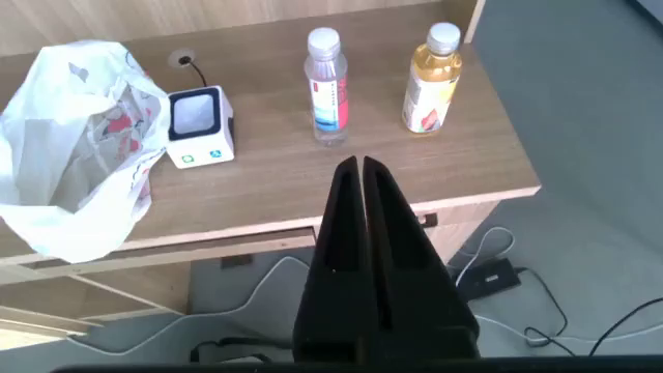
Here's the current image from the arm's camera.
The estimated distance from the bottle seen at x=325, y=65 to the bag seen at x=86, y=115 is 44.8 cm.
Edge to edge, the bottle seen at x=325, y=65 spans 4.8 cm.
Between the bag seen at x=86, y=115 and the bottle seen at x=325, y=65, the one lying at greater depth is the bag.
